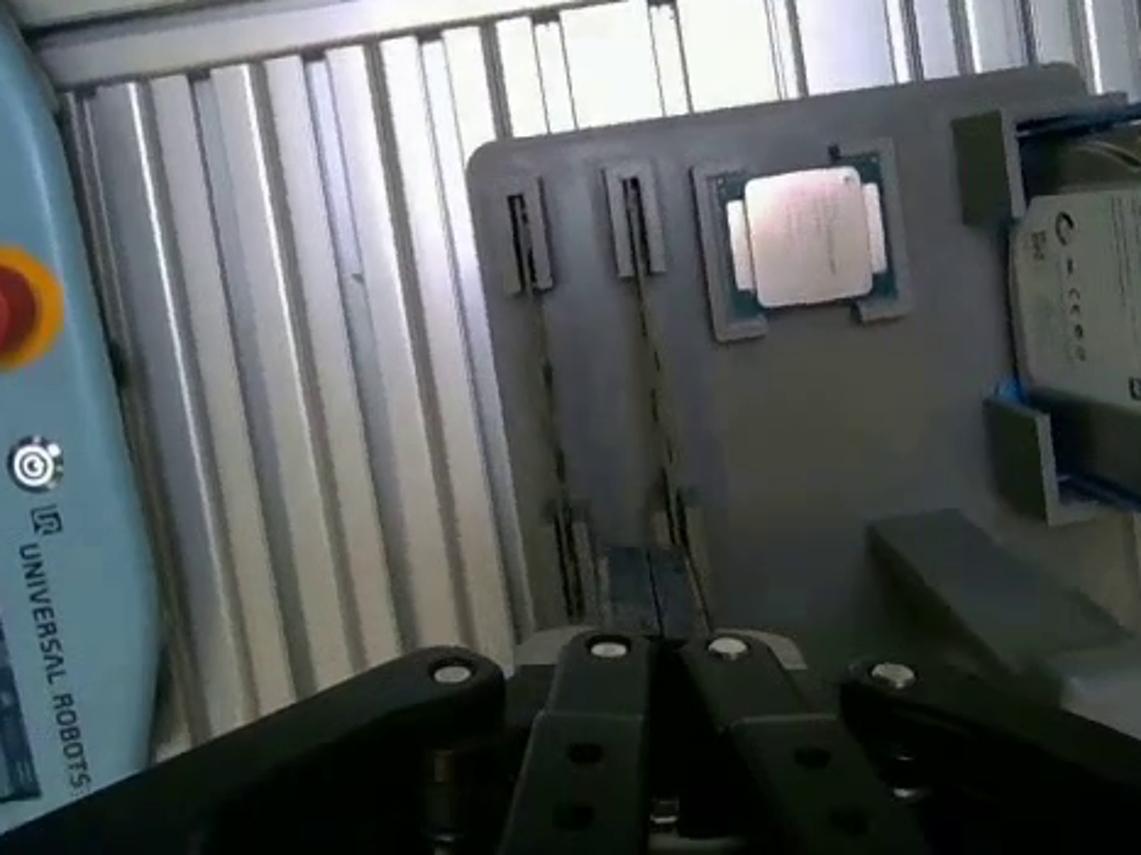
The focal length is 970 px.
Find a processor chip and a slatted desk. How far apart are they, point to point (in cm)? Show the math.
Processor chip: at (805, 235), depth: about 30.7 cm
Slatted desk: at (328, 418), depth: about 33.9 cm
Offset across the image: about 17.2 cm
Depth offset = 33.9 - 30.7 = 3.2 cm
Distance = sqrt(offset across the image^2 + depth offset^2) = sqrt(17.2^2 + 3.2^2) = 17.5 cm
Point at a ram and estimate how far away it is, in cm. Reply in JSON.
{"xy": [653, 392], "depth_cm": 32.2}
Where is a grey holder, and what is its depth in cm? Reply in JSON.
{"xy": [819, 472], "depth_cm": 32.4}
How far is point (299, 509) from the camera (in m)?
0.339
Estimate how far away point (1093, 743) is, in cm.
8.7
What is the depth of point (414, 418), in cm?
33.6
